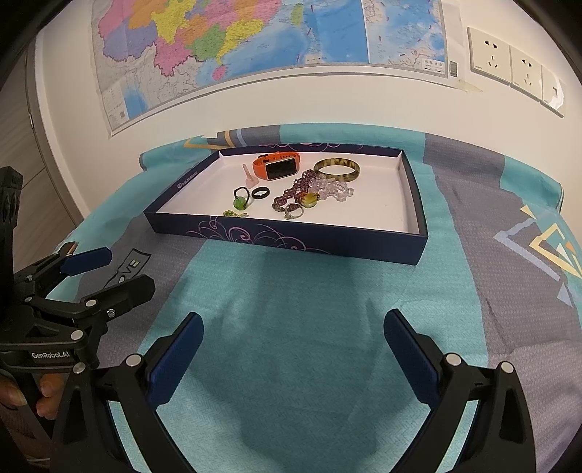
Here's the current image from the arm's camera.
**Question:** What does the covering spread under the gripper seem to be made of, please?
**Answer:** Woven fabric

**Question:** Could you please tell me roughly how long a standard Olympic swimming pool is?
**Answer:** An Olympic swimming pool is 50 meters long.

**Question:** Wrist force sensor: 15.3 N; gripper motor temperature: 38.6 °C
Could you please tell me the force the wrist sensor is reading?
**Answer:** The wrist force sensor is reading 15.3 N.

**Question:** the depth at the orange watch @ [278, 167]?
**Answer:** 0.275 metres

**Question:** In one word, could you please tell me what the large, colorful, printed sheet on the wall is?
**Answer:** Map

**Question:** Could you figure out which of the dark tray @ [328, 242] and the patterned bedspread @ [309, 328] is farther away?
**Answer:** the dark tray

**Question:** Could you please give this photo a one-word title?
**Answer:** Accessories

